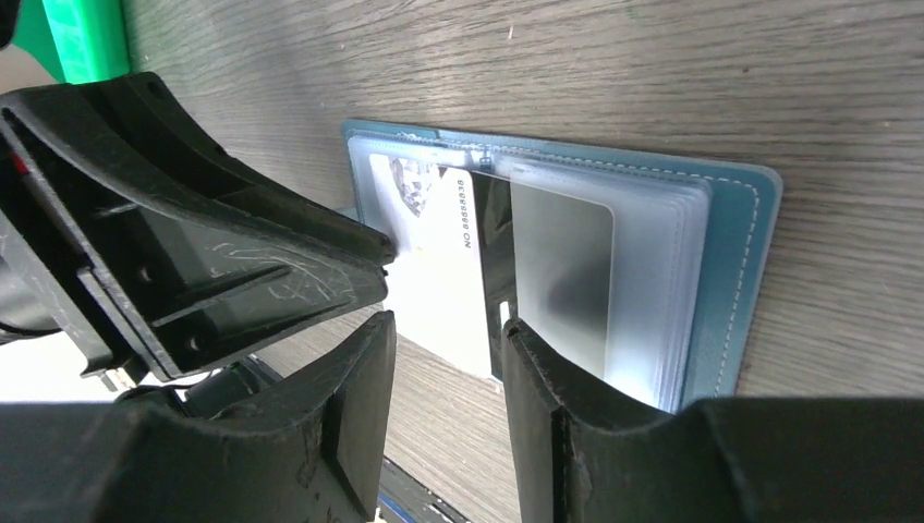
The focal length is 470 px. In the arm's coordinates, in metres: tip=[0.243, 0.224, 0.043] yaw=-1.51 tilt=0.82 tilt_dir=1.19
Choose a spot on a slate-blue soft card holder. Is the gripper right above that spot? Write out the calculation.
Slate-blue soft card holder: pixel (745, 185)
Going straight down, the gripper lands at: (495, 292)
Gap right in the picture ≈ 0.063 m
Gap up in the picture ≈ 0.056 m
Picture right, in the arm's axes = (cos(yaw), sin(yaw)) = (cos(-1.51), sin(-1.51)) = (0.061, -0.998)
Picture up, in the arm's axes = (-sin(yaw), cos(yaw)) = (0.998, 0.061)
Move = gap right × picture right + gap up × picture up = 0.063 × (0.061, -0.998) + 0.056 × (0.998, 0.061) = (0.060, -0.059) m
Target = tip + move = (0.243, 0.224) + (0.060, -0.059) = (0.303, 0.165) m
Distance to move = √(0.060² + (-0.059)²) = 0.084 m
Lined up (within 0.02 m)? 0.084 ≥ 0.02, so no
